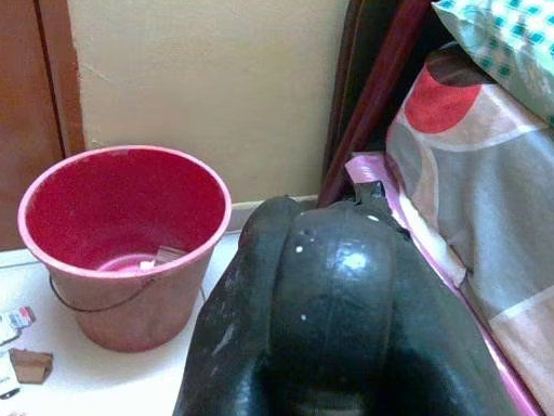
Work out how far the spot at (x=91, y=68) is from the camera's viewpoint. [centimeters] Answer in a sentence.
It's about 65.9 cm away.
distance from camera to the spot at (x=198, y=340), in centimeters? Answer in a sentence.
It's 6.7 cm away.
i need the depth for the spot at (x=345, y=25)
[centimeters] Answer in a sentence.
That's 70.4 cm.
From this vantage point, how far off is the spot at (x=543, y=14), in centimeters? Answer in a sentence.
Its depth is about 50.2 cm.
